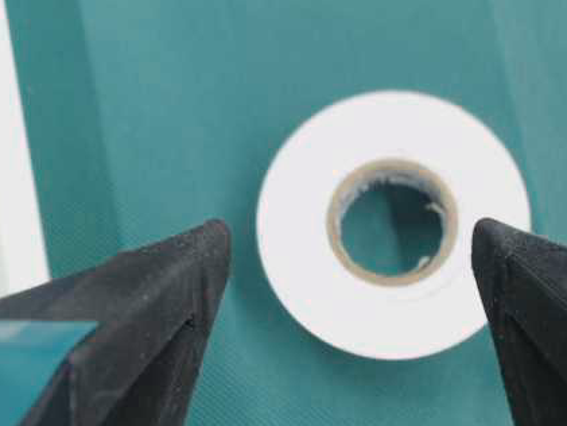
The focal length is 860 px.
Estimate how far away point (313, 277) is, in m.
0.238
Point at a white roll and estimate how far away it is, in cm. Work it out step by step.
Position in the image: (415, 139)
Edge pixels: (331, 343), (444, 101)
Size in the image = sqrt((444 - 331)^2 + (343 - 101)^2) = 267 px
Actual size ≈ 7.6 cm
Distance = focal length * actual size / size in the image = 860 * 7.6 / 267 = 24.5 cm
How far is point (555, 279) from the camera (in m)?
0.121
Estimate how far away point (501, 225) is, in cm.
15.5
